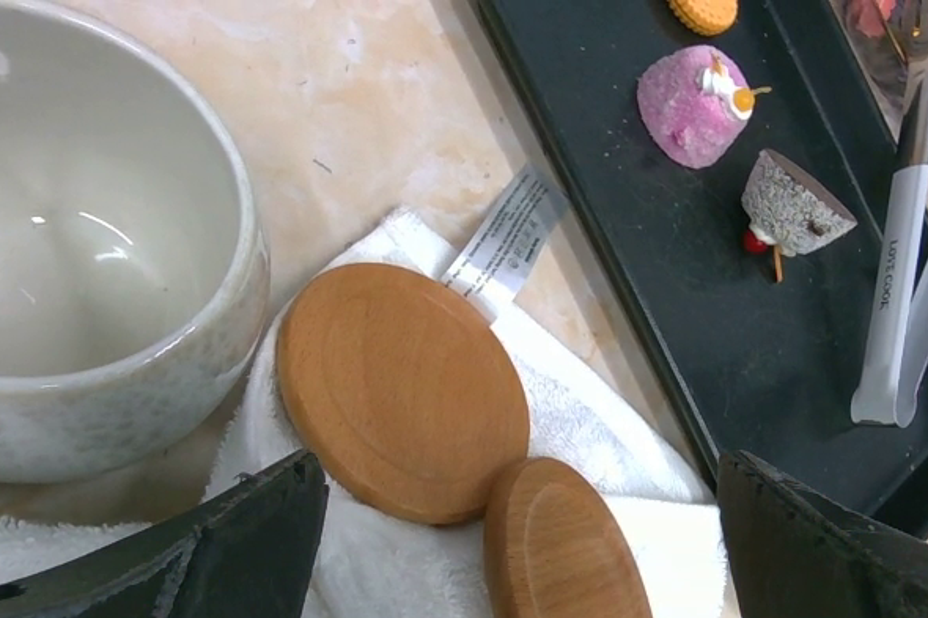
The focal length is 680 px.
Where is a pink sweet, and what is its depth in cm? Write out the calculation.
Location: (691, 121)
Edge pixels: (655, 64), (732, 140)
Apparent size = √((732 − 655)² + (140 − 64)²) = 108 px
True size ≈ 5.2 cm
Depth = focal length × true size / apparent size = 680 × 5.2 / 108 = 32.7 cm
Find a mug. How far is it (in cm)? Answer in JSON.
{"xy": [55, 250], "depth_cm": 18.8}
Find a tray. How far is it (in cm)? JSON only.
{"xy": [751, 342], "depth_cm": 33.2}
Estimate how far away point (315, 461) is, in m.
0.14
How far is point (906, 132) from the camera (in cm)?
37.3
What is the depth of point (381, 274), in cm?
22.5
